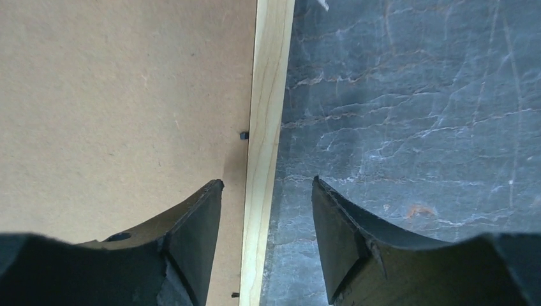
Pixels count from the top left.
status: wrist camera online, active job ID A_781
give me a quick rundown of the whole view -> Two black gripper fingers come in from the bottom of the frame, with a pale wooden strip running between them. Left of the strip is a plain tan surface, and right of it is a dark blue-grey surface with light veins. A couple of small dark bits sit along the strip's left edge.
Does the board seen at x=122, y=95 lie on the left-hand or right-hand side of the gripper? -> Left
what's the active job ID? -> The active job ID is A_781.
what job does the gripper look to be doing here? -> It looks like the open gripper is lining up to grasp the thin wooden strip between its fingers.
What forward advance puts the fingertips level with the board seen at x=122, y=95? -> 3.1 centimeters
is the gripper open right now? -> Yes, its two fingers are apart.
